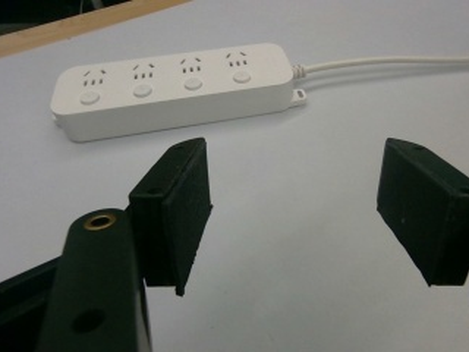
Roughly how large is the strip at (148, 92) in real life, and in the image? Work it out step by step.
True span ≈ 20.1 cm
Opposite edges: (50, 108), (292, 71)
Apparent span = √((292 - 50)² + (108 - 71)²) = 245 px
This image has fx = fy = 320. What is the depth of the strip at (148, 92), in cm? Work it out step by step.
Depth = focal length · true span / apparent span = 320 · 20.1 / 245 = 26.3 cm
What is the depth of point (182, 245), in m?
0.085
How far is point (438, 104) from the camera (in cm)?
30.3
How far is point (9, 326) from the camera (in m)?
0.064
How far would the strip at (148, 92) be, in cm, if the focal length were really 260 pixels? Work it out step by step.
Depth = focal length · true span / apparent span = 260 · 20.1 / 245 = 21.3 cm
